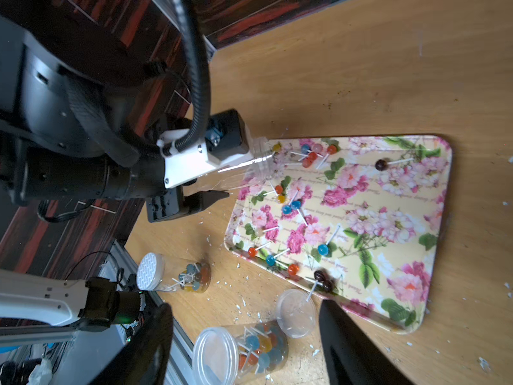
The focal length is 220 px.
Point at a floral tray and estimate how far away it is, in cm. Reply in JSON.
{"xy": [384, 206], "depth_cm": 26.8}
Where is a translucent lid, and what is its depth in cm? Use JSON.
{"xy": [296, 312], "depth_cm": 29.1}
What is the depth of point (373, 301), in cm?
24.4
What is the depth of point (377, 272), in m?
0.25
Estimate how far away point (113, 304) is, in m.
0.45
